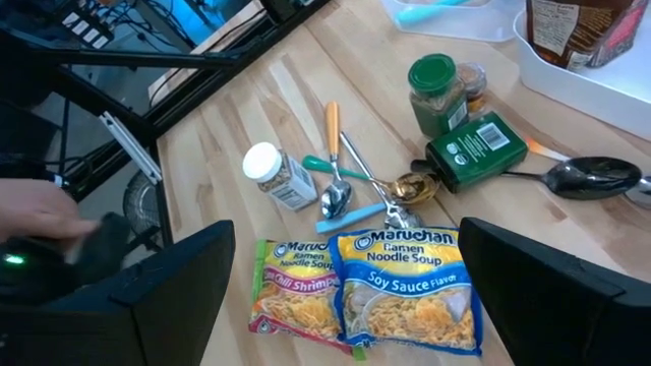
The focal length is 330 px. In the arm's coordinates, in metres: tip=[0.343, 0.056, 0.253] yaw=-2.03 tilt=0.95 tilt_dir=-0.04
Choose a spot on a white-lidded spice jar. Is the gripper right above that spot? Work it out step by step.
White-lidded spice jar: pixel (270, 167)
Where the gripper would land: (466, 309)
Error right in the picture ≈ -0.162 m
Error up in the picture ≈ 0.144 m
Picture right, in the arm's axes = (cos(yaw), sin(yaw)) = (cos(-2.03), sin(-2.03)) = (-0.443, -0.896)
Picture up, in the arm's axes = (-sin(yaw), cos(yaw)) = (0.896, -0.443)
Move = error right × picture right + error up × picture up = -0.162 × (-0.443, -0.896) + 0.144 × (0.896, -0.443) = (0.201, 0.081) m
Goal = tip + move = (0.343, 0.056) + (0.201, 0.081) = (0.544, 0.137) m
Length of the move = √(0.201² + 0.081²) = 0.217 m
Lined up (within 0.02 m)? 0.217 ≥ 0.02, so no
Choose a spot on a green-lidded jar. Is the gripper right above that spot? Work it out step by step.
Green-lidded jar: pixel (437, 96)
Where the gripper would land: (466, 309)
Error right in the picture ≈ 0.017 m, after correcting for the viewing angle (in raw pixels, the point is left of the landing spot)
Error up in the picture ≈ 0.181 m
Picture right, in the arm's axes = (cos(yaw), sin(yaw)) = (cos(-2.03), sin(-2.03)) = (-0.443, -0.896)
Picture up, in the arm's axes = (-sin(yaw), cos(yaw)) = (0.896, -0.443)
Move = error right × picture right + error up × picture up = 0.017 × (-0.443, -0.896) + 0.181 × (0.896, -0.443) = (0.155, -0.095) m
Goal = tip + move = (0.343, 0.056) + (0.155, -0.095) = (0.498, -0.039) m
Length of the move = √(0.155² + (-0.095)²) = 0.182 m
Lined up (within 0.02 m)? 0.182 ≥ 0.02, so no
